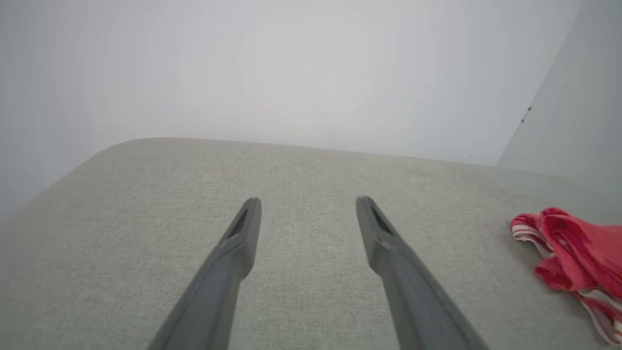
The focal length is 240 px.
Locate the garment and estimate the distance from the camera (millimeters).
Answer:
(573,252), 242 millimeters

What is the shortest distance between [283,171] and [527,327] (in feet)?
1.122

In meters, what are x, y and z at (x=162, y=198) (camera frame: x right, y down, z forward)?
(-0.193, 0.043, 0.311)

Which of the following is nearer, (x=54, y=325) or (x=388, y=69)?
(x=54, y=325)

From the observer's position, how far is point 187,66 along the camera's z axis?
0.575 m

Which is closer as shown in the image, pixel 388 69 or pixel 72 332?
pixel 72 332

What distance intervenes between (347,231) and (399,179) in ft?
0.562

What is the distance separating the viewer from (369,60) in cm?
59.6

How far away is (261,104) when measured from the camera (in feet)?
2.076

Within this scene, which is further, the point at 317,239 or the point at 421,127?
the point at 421,127

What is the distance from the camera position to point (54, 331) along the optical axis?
0.170 metres

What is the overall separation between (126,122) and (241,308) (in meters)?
0.654

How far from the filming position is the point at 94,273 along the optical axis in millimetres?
214

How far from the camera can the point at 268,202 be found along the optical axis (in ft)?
1.035

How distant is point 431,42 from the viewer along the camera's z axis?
584 millimetres

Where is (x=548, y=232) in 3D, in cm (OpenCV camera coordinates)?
(27.4, 7.6, 26.0)

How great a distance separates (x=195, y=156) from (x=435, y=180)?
1.397 ft

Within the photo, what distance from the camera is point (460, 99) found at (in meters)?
0.667
